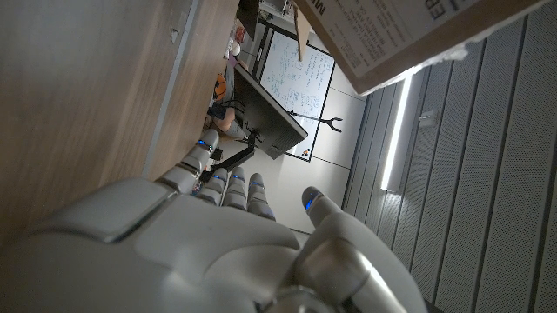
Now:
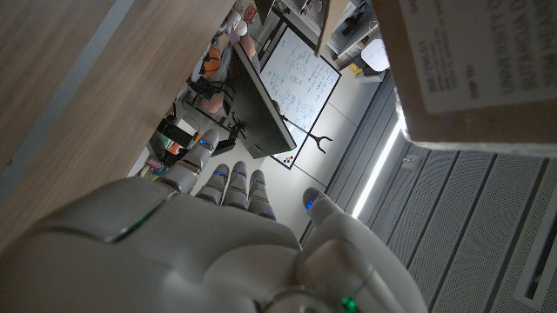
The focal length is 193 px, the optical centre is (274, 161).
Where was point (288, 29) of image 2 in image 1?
[276, 33]
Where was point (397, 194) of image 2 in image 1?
[421, 154]
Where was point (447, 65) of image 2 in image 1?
[355, 55]
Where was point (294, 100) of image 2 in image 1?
[297, 95]
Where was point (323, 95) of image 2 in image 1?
[323, 82]
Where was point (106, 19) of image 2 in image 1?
[169, 83]
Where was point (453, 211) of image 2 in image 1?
[483, 154]
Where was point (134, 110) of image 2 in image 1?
[183, 138]
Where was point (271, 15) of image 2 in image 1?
[258, 27]
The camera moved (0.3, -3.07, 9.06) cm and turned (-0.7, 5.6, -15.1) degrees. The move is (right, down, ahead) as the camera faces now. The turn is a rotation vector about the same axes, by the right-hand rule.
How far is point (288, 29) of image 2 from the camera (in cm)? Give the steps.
Same point in image 1: (276, 33)
Lens distortion: small, but non-square pixels can throw off triangulation
Estimated depth ≈ 202.2 cm
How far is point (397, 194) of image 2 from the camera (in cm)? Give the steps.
Same point in image 1: (421, 154)
Lens distortion: small
Corrected for the turn = (421, 154) rotated by (0.7, -5.6, 15.1) degrees = (391, 186)
Shift in y = 186 - 194 = -8 px, too small to triangulate
Estimated depth ≈ 163.0 cm
